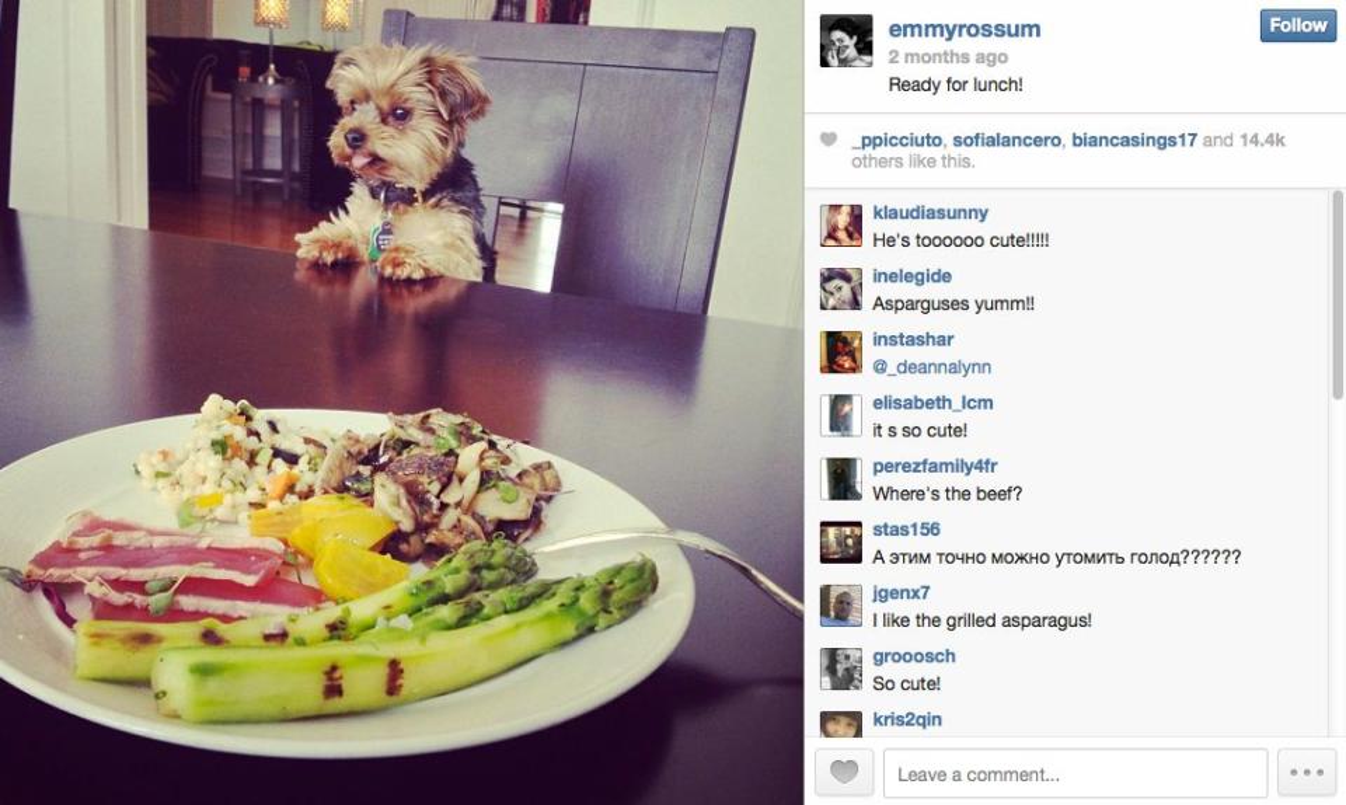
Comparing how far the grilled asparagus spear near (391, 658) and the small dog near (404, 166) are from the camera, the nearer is the grilled asparagus spear.
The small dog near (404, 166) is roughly 14.0 cm across.
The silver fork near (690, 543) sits 80.3 cm from the camera.
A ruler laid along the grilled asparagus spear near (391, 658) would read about 21.6 cm.
